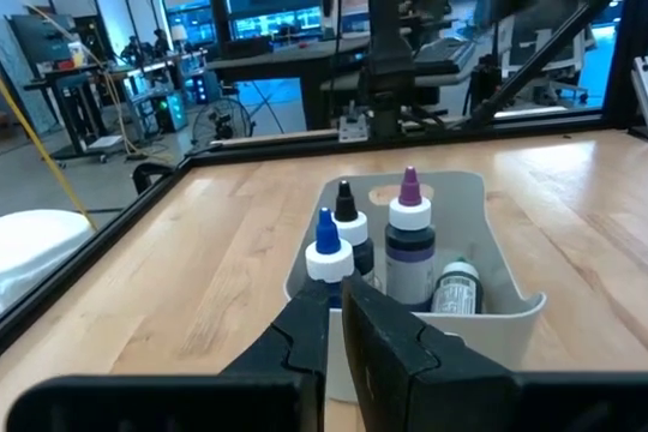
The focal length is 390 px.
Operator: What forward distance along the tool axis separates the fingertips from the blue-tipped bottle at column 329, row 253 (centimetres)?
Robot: 9.9cm
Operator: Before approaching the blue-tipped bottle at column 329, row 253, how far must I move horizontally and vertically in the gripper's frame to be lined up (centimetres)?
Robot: right: 0.9cm; down: 3.5cm
